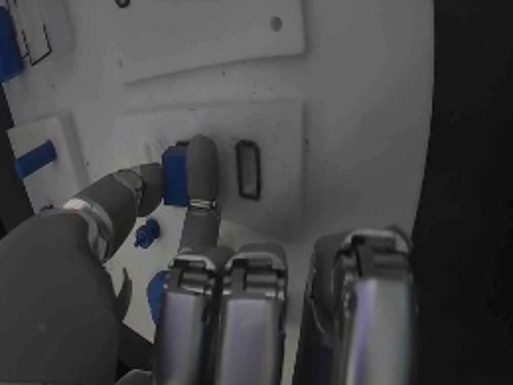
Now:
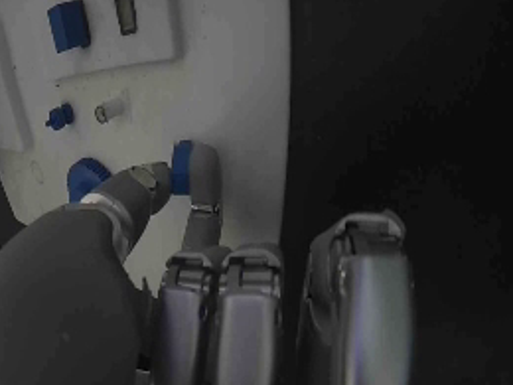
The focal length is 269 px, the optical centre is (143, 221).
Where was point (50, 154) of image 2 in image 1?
[126, 254]
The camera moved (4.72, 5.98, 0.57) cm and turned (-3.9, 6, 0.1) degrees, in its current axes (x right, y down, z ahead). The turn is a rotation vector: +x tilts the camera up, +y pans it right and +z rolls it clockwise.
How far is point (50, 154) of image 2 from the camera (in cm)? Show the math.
Match in image 1: (126, 254)
Lens distortion: too large to triangulate
Estimated depth ≈ 24.9 cm
